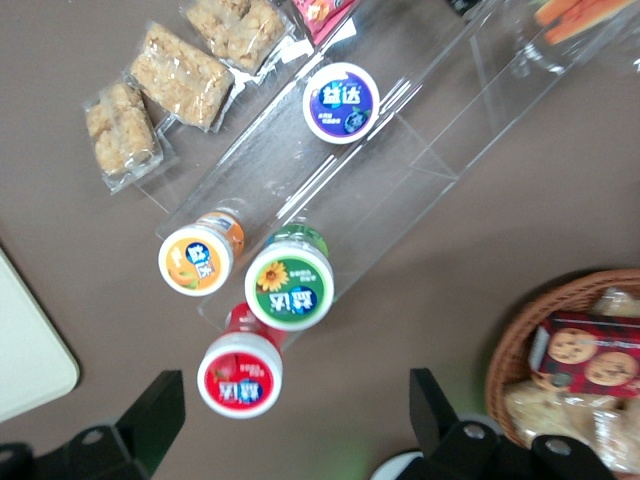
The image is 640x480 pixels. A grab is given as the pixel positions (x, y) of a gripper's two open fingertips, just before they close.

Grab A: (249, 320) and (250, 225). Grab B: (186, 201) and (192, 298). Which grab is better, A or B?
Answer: B

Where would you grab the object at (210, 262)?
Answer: [[202, 201], [202, 299]]

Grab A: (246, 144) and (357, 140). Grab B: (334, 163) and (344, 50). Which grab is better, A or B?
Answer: B

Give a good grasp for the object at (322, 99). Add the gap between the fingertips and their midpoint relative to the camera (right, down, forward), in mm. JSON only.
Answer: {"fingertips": [[296, 81], [380, 133]], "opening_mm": 76, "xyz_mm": [11, -104, 301]}

